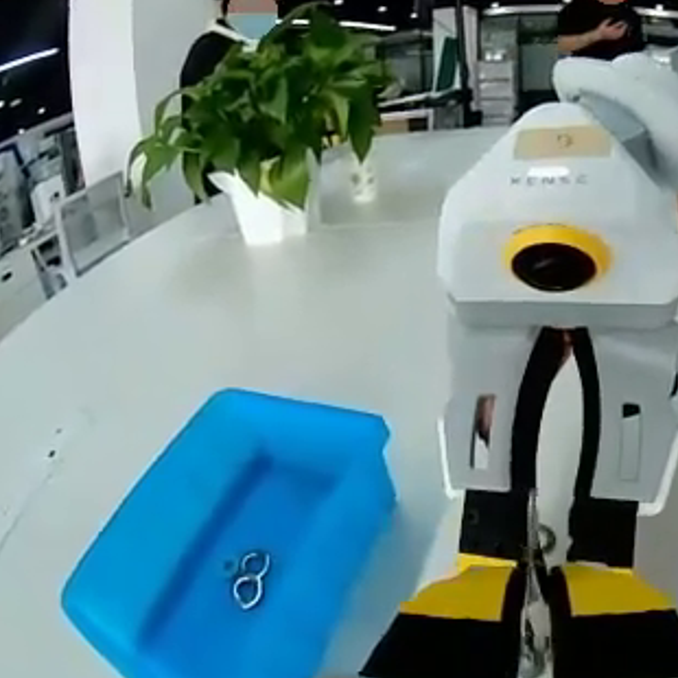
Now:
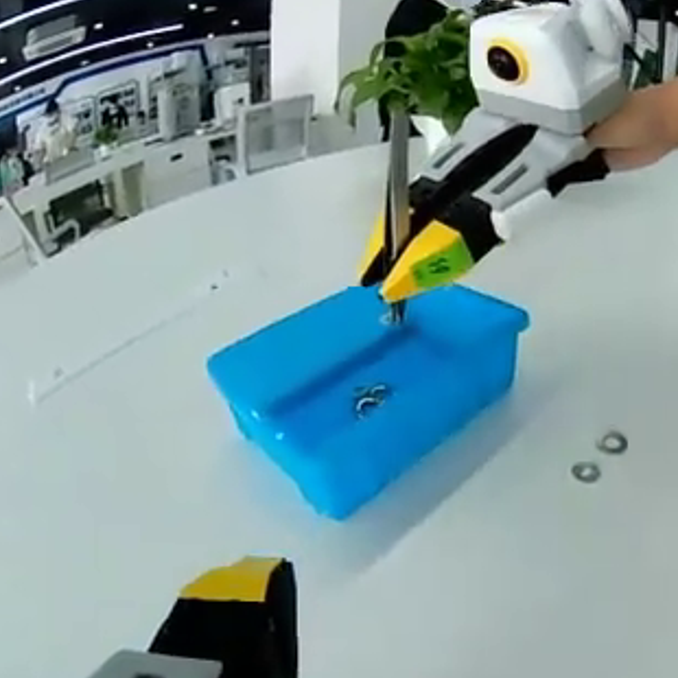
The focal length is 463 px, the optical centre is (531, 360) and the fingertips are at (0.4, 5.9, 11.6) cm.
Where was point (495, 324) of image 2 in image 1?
[352, 440]
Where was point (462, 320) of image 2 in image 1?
[312, 439]
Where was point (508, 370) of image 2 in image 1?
[386, 490]
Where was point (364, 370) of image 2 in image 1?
[226, 533]
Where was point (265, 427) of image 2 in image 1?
[142, 662]
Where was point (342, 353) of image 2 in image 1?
[195, 519]
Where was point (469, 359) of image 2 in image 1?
[339, 491]
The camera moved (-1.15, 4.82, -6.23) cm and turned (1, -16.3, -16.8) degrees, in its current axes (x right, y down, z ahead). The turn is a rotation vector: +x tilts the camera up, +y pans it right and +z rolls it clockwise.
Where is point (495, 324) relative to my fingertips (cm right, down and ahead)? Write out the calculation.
Match in image 1: (352, 440)
Lens distortion: small
Corrected for the turn = (352, 440) rotated by (-1, 16.3, 16.8) degrees = (475, 409)
Parallax in y = 409 - 324 = 85 px
Pixels from centre = 409 - 360 = 49 px
Depth = (focal length * move down - pixels from centre * move ahead) / parallax = (463 * 4.82 - 49 * (-6.23)) / 85 = (2231.66 - (-305.27)) / 85 = 2536.93 / 85 = 29.8 cm
Right of the camera = (x - centre x) * depth / focal length = (495 - 531) * 29.8 / 463 = -2.3 cm
Down from the camera = (y - centre y) * depth / focal length = (324 - 360) * 29.8 / 463 = -2.3 cm
From the fingertips = (right, down, depth) - fingertips = (-2.3, -2.3, 29.8) - (0.4, 5.9, 11.6) = (-2.7, -8.2, 18.2) cm
Between the fingers? no
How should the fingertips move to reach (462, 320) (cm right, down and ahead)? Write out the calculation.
Match in image 1: (312, 439)
Lens distortion: large, but it has little effect on this depth
Corrected for the turn = (312, 439) rotated by (-1, 16.3, 16.8) degrees = (443, 397)
Parallax in y = 397 - 320 = 77 px
Pixels from centre = 397 - 360 = 37 px
Depth = (focal length * move down - pixels from centre * move ahead) / parallax = (463 * 4.82 - 37 * (-6.23)) / 77 = (2231.66 - (-230.51)) / 77 = 2462.17 / 77 = 32.0 cm
Right of the camera = (x - centre x) * depth / focal length = (462 - 531) * 32.0 / 463 = -4.8 cm
Down from the camera = (y - centre y) * depth / focal length = (320 - 360) * 32.0 / 463 = -2.8 cm
From the fingertips = (right, down, depth) - fingertips = (-4.8, -2.8, 32.0) - (0.4, 5.9, 11.6) = (-5.2, -8.7, 20.4) cm
Between the fingers? no
